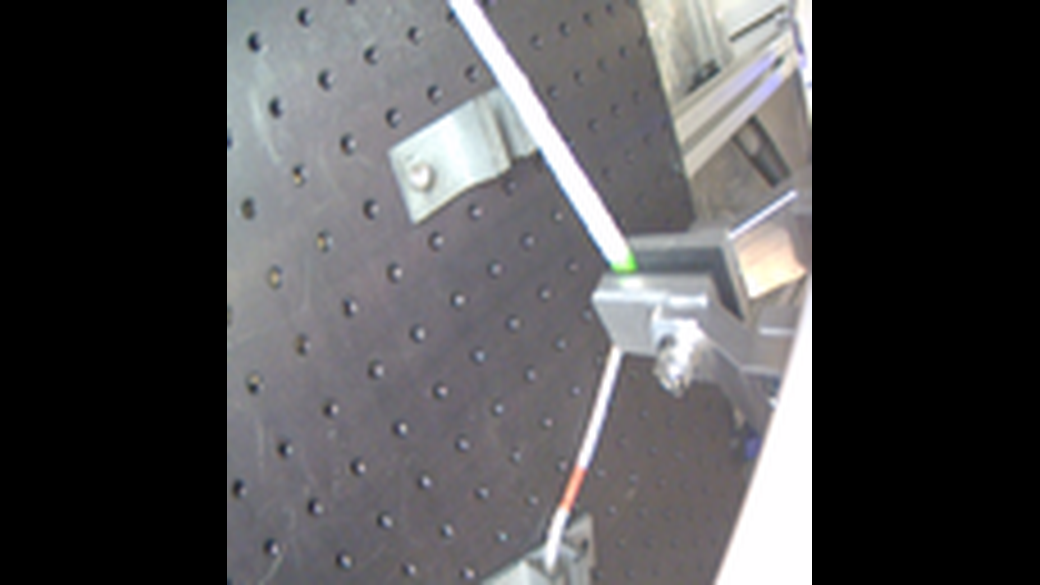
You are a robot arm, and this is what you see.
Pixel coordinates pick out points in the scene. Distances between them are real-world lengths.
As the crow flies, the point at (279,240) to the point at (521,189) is 5.2in.
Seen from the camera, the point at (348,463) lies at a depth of 8.1in.
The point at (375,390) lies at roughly 8.5in from the camera.
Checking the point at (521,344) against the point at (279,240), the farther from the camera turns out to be the point at (521,344).
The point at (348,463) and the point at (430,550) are 2.3in apart.
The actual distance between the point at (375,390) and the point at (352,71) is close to 4.4in.
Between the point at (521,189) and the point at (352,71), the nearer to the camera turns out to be the point at (352,71).
